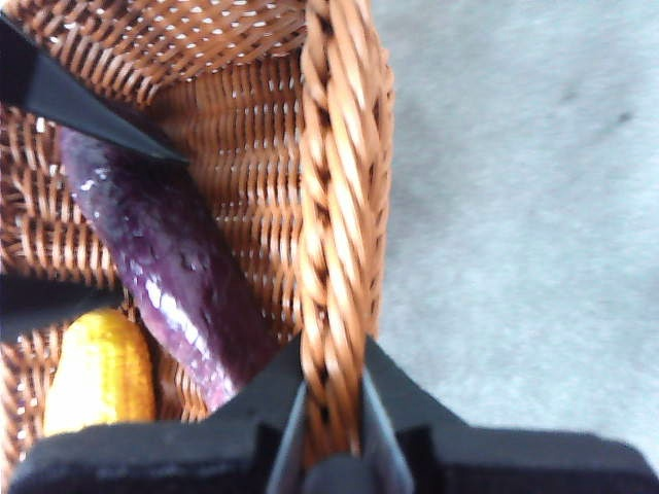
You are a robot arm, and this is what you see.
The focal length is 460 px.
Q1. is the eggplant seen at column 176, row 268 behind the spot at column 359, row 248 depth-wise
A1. Yes

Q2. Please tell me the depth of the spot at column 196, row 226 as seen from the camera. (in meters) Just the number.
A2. 0.196

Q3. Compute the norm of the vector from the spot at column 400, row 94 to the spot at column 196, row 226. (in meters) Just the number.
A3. 0.124

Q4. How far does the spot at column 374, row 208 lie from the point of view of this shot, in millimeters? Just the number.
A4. 119

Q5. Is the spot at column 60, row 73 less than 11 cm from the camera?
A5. No

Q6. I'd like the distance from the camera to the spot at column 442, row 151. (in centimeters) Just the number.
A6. 22.7

